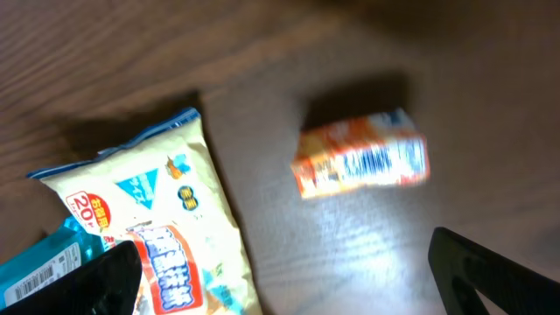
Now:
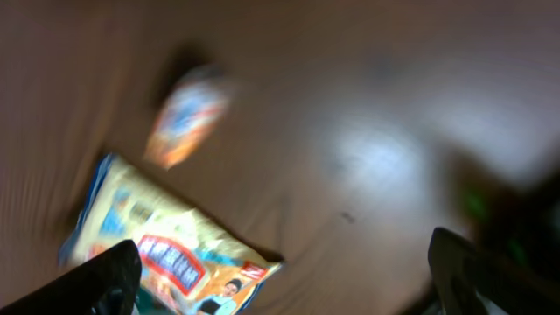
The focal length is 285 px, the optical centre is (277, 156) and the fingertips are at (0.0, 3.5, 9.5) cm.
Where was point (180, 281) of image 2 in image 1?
[160, 293]
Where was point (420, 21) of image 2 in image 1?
out of view
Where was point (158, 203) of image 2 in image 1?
[213, 202]
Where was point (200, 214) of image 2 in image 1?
[241, 239]
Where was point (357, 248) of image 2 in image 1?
out of view
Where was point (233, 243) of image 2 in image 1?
[251, 289]
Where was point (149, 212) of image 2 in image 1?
[194, 204]
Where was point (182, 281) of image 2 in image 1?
[163, 295]
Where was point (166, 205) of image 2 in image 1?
[220, 207]
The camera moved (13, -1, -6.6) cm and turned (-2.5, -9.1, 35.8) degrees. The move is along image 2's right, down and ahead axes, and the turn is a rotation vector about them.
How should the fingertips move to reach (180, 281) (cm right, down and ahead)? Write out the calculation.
Match in image 1: (160, 293)
Lens distortion: small
Corrected for the turn = (160, 293) rotated by (2.5, 9.1, -35.8) degrees = (301, 302)
Disparity in x = 301 - 180 = 121 px
Pixels from centre = 301 - 277 = 24 px
Depth = (focal length * move right - pixels from centre * move ahead) / disparity = (285 * 13 - 24 * (-6.6)) / 121 = (3705 - (-158.4)) / 121 = 3863.4 / 121 = 31.9 cm
Right of the camera = (x - centre x) * depth / focal length = (180 - 277) * 31.9 / 285 = -10.9 cm
Down from the camera = (y - centre y) * depth / focal length = (281 - 156) * 31.9 / 285 = 14.0 cm
Offset = (right, down, depth) - fingertips = (-10.9, 14.0, 31.9) - (0.0, 3.5, 9.5) = (-10.9, 10.5, 22.4) cm
Is that point where the fingertips would close? no
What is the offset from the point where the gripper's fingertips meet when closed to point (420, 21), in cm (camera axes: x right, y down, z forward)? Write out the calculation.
Match in image 1: out of view, so can't triangulate
Depth by eye ~ 21.1 cm
Right of the camera ~ 10.7 cm
Down from the camera ~ -10.1 cm
Offset = (right, down, depth) - fingertips = (10.7, -10.1, 21.1) - (0.0, 3.5, 9.5) = (10.7, -13.6, 11.6) cm
Is that point where the fingertips would close? no
